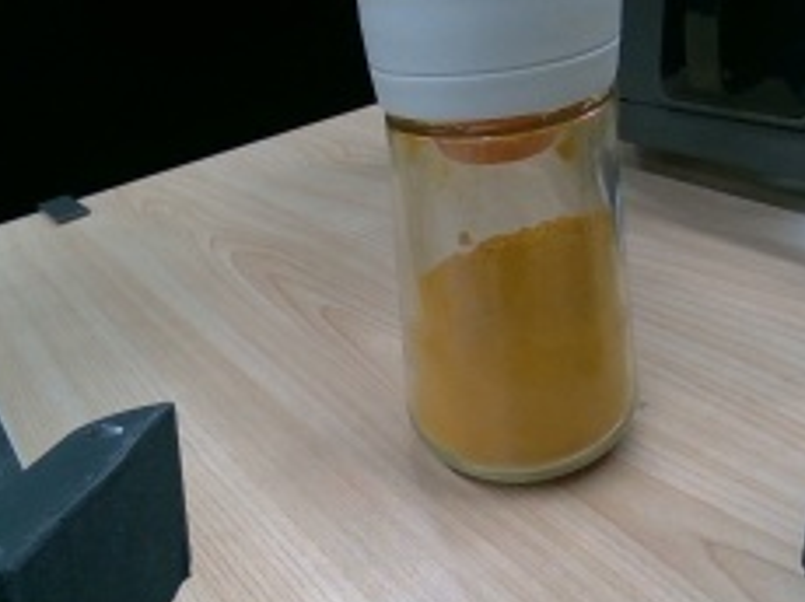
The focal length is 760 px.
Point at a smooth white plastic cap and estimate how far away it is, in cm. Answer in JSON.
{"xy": [488, 33], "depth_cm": 14.6}
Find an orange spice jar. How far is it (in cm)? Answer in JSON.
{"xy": [516, 323], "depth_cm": 18.4}
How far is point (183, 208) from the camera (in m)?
0.44
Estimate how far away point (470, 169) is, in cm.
16.4
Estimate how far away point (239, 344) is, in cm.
29.3
